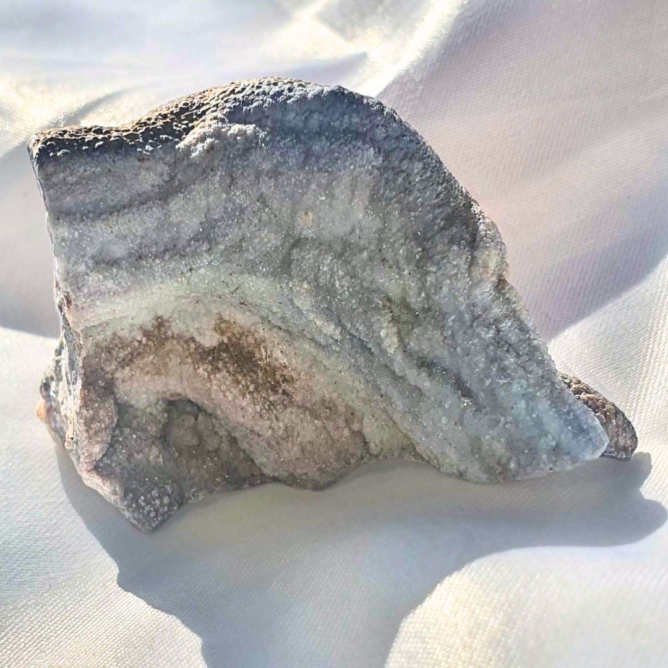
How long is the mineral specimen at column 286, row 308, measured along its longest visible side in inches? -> 3.3
